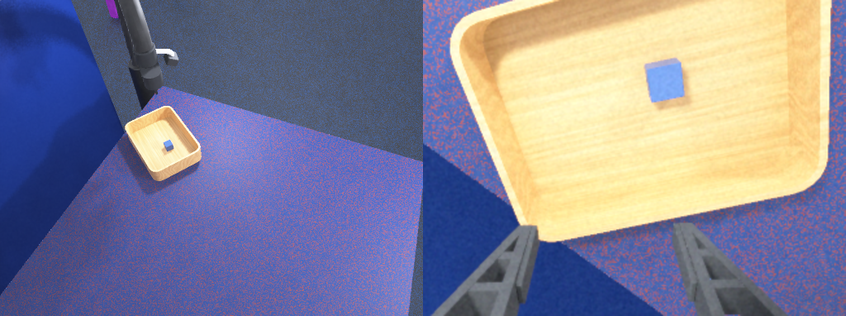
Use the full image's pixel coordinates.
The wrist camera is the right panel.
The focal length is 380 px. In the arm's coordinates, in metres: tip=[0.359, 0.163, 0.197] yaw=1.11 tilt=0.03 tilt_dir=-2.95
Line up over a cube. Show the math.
Cube: pixel (665, 79)
Spot straight below the gripper: (608, 72)
Offset right in the picture ≈ 0.044 m
Offset up in the picture ≈ -0.001 m
Picture right, in the arm's axes = (cos(yaw), sin(yaw)) = (cos(1.11), sin(1.11)) = (0.445, 0.896)
Picture up, in the arm's axes = (-sin(yaw), cos(yaw)) = (-0.896, 0.445)
Move = offset right × picture right + offset up × picture up = 0.044 × (0.445, 0.896) + (-0.001) × (-0.896, 0.445) = (0.020, 0.039) m
Target = tip + move = (0.359, 0.163) + (0.020, 0.039) = (0.379, 0.202) m
Length of the move = √(0.020² + 0.039²) = 0.044 m
Lined up to begin with (within 0.02 m)? 0.044 ≥ 0.02, so no
